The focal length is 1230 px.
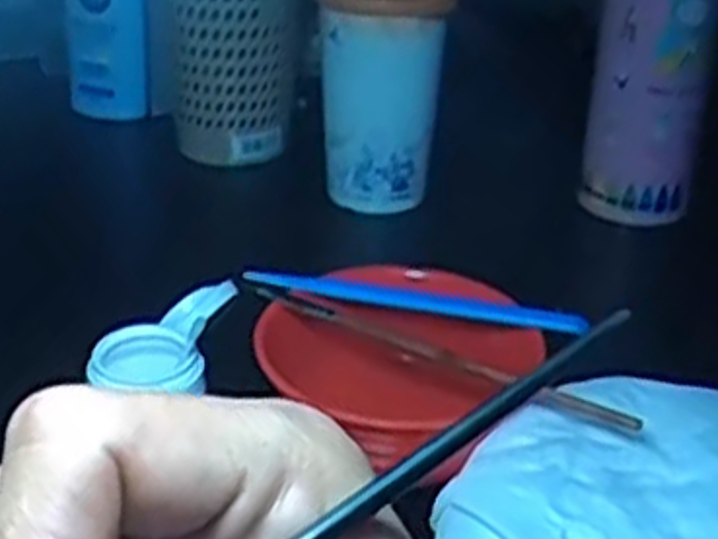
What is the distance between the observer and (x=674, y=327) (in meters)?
0.860

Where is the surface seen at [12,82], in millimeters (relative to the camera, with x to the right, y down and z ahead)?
(-246, -133, 869)

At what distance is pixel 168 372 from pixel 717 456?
202mm

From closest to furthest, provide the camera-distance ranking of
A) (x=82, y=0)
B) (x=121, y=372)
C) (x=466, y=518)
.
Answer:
1. (x=466, y=518)
2. (x=121, y=372)
3. (x=82, y=0)

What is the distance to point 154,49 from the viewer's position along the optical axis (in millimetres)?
780

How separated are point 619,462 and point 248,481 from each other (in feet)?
0.904

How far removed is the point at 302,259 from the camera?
2.712 ft

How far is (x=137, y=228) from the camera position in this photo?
880 millimetres

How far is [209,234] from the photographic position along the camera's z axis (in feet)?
2.790

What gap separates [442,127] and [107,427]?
2.477ft

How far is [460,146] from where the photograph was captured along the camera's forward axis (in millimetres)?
891

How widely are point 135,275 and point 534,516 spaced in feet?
1.792

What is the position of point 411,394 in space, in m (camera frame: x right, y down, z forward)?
(0.021, 0.050, 0.499)

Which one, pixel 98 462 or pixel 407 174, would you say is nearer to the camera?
pixel 98 462

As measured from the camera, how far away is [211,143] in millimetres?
743

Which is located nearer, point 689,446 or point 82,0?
point 689,446

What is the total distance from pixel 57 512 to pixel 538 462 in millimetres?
285

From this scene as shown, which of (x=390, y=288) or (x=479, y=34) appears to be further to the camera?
(x=479, y=34)

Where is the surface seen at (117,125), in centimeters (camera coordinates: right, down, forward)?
(-16.3, -9.7, 82.7)

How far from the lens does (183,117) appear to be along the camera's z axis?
74.7 cm

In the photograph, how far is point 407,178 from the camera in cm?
68.4

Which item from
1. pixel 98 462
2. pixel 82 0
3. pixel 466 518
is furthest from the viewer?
pixel 82 0

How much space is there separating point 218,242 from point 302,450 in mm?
659
